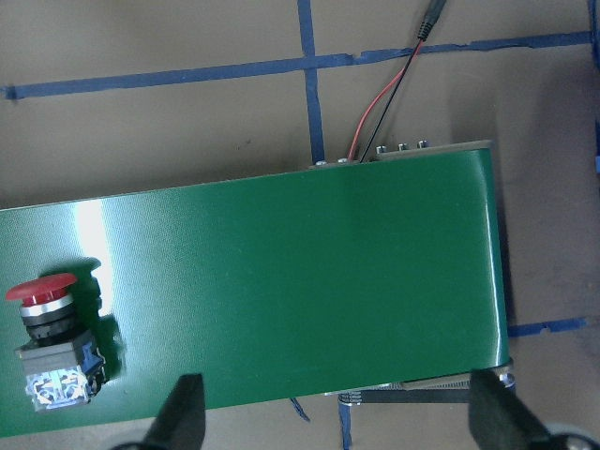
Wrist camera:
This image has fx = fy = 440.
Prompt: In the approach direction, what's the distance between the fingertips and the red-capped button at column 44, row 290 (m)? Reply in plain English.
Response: The gripper's remaining advance to be level with the red-capped button at column 44, row 290 is 0.107 m.

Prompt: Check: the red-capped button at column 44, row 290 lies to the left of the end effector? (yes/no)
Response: yes

